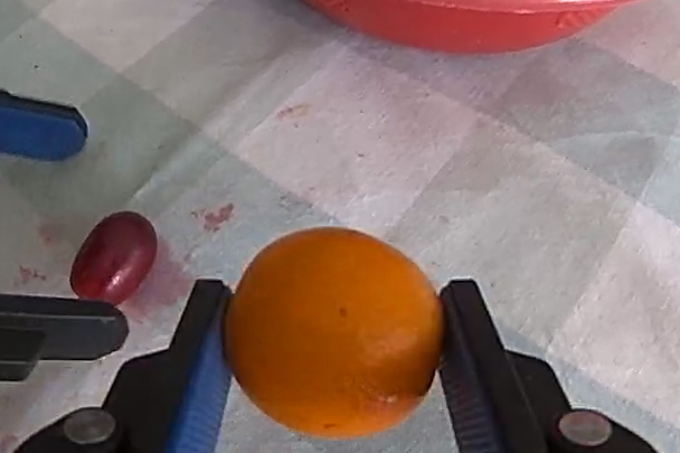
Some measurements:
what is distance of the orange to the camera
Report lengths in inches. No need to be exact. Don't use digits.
four inches
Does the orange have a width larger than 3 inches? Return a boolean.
false
